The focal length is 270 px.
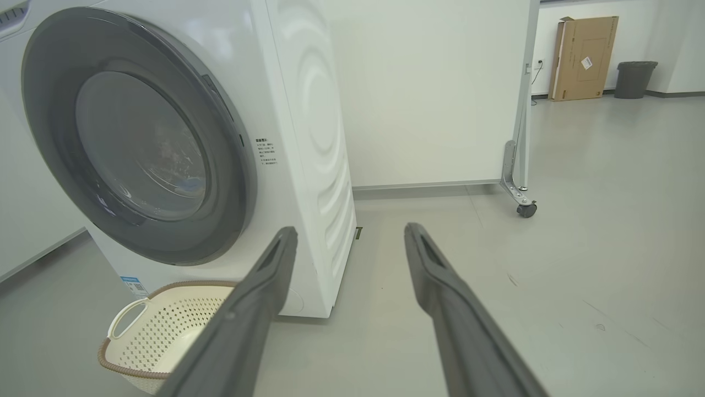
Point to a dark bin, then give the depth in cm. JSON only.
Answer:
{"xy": [636, 79], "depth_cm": 244.9}

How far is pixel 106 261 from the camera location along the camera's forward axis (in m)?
1.038

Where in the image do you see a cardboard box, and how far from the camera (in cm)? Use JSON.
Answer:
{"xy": [584, 55], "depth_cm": 247.2}

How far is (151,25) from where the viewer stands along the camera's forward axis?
0.383m

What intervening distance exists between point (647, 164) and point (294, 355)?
5.382ft

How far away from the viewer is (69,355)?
653mm

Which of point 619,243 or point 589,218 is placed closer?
point 619,243

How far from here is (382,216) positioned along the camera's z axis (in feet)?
3.516

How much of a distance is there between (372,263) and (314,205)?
35.3 cm

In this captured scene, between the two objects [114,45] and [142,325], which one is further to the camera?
[142,325]

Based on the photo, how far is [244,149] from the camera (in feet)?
1.410

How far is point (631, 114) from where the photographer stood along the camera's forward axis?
6.195 ft

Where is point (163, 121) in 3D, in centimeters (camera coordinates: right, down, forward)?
(-34.4, -14.0, 49.3)

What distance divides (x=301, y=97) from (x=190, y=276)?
495mm

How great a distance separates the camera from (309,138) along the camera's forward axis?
0.535 m

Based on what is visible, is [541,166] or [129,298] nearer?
[129,298]

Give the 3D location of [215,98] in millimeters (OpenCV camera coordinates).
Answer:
(-197, -143, 393)

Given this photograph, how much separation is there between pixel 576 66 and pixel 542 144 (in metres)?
1.720

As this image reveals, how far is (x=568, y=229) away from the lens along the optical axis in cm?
84.8
